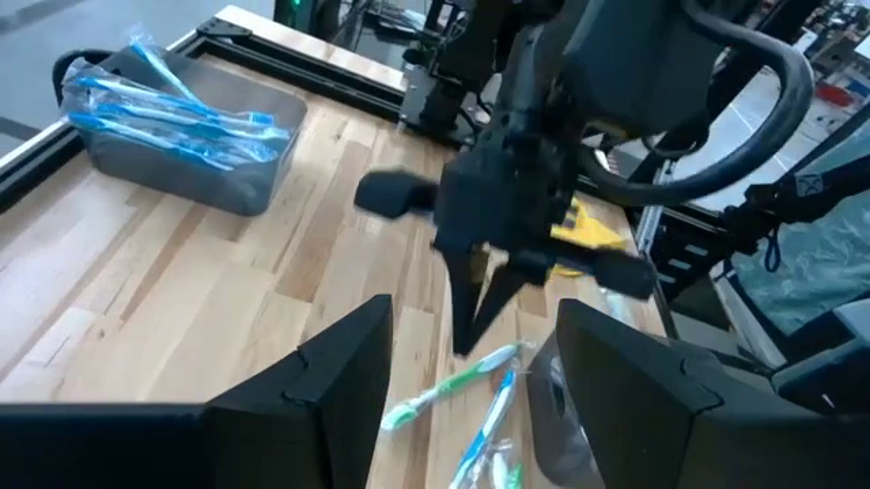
Prompt: How far is the green toothbrush seen at (456, 387) displaced vertically from the end effector's aim, in the end effector frame? Tell me briefly.
Response: Should be 21.6 cm down.

Prompt: how far ahead of the gripper tips is the green toothbrush seen at (456, 387) along its axis
Tell me briefly.
Response: Still 25.7 cm.

